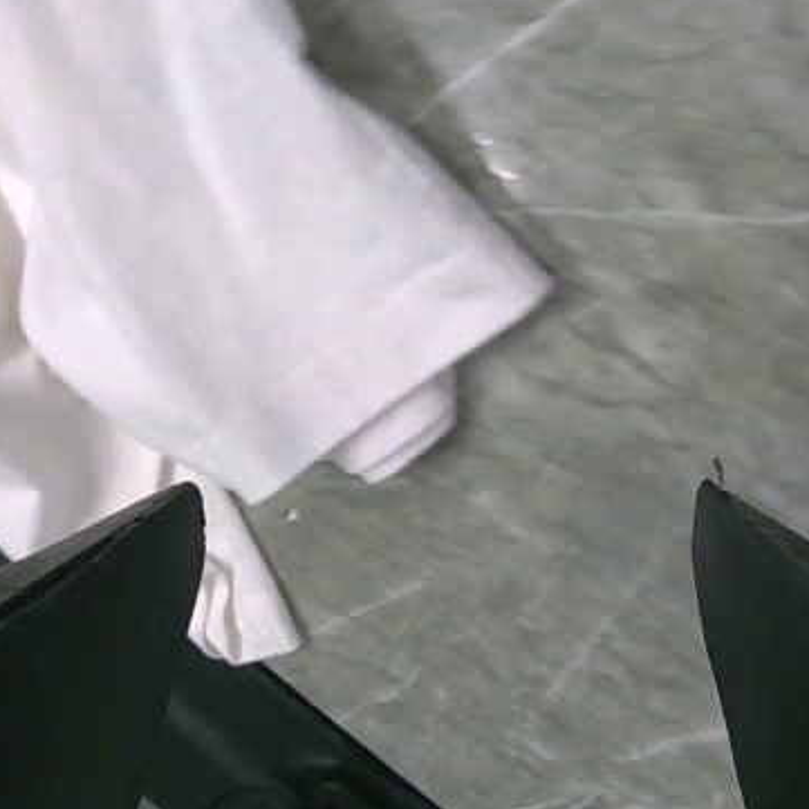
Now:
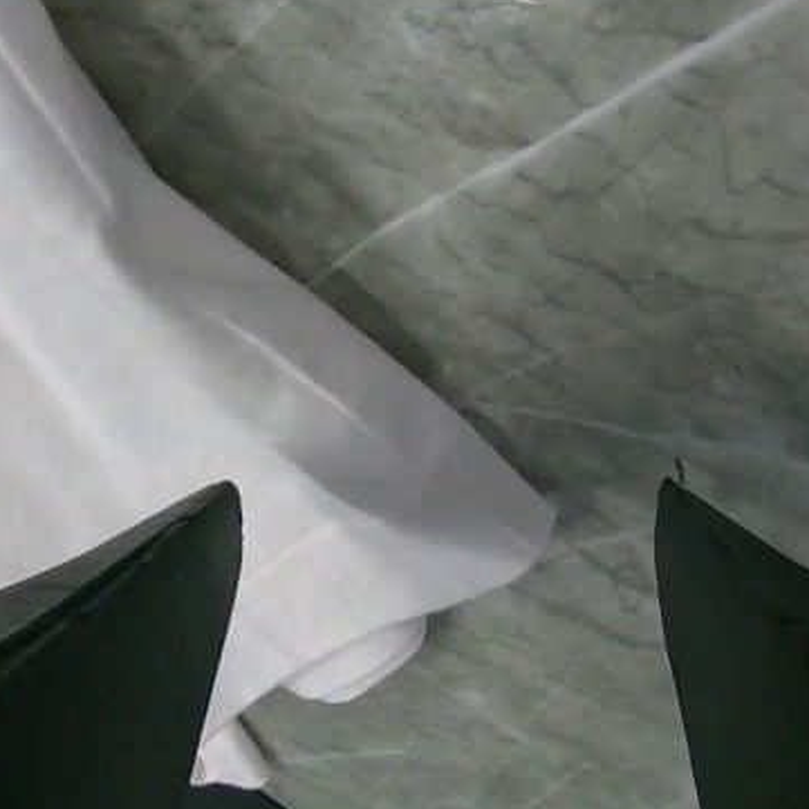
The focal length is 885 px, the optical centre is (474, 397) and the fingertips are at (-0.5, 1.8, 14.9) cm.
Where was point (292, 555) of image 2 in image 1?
[368, 321]
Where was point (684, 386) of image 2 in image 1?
[633, 171]
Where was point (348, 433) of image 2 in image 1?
[422, 202]
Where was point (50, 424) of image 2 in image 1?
[214, 217]
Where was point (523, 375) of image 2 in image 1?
[530, 182]
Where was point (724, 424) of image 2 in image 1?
[660, 195]
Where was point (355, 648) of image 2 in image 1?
[405, 404]
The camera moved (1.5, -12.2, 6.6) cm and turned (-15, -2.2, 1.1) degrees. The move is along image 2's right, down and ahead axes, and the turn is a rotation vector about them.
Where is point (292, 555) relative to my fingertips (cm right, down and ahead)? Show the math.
In image 1: (368, 321)
Lens distortion: small
Without the rotation = (368, 321) rotated by (15, 2.2, -1.1) degrees = (393, 79)
Shift in y = 79 - 555 = -476 px
Pixels from centre = 79 - 397 = -318 px
Depth = (focal length * move down - pixels from centre * move ahead) / shift = (885 * (-12.2) - (-318) * 6.6) / (-476) = (-10797 - (-2098.8)) / (-476) = -8698.2 / (-476) = 18.3 cm
Right of the camera = (x - centre x) * depth / focal length = (292 - 474) * 18.3 / 885 = -3.8 cm
Down from the camera = (y - centre y) * depth / focal length = (555 - 397) * 18.3 / 885 = 3.3 cm
Offset = (right, down, depth) - fingertips = (-3.8, 3.3, 18.3) - (-0.5, 1.8, 14.9) = (-3.3, 1.5, 3.4) cm
Between the fingers? no
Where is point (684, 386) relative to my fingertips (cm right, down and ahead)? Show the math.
In image 1: (633, 171)
Lens distortion: small
Without the rotation = (633, 171) rotated by (15, 2.2, -1.1) degrees = (681, -107)
Shift in y = -107 - 386 = -493 px
Pixels from centre = -107 - 397 = -504 px
Depth = (focal length * move down - pixels from centre * move ahead) / shift = (885 * (-12.2) - (-504) * 6.6) / (-493) = (-10797 - (-3326.4)) / (-493) = -7470.6 / (-493) = 15.2 cm
Right of the camera = (x - centre x) * depth / focal length = (684 - 474) * 15.2 / 885 = 3.6 cm
Down from the camera = (y - centre y) * depth / focal length = (386 - 397) * 15.2 / 885 = -0.2 cm
Offset = (right, down, depth) - fingertips = (3.6, -0.2, 15.2) - (-0.5, 1.8, 14.9) = (4.1, -2.0, 0.3) cm
Between the fingers? no
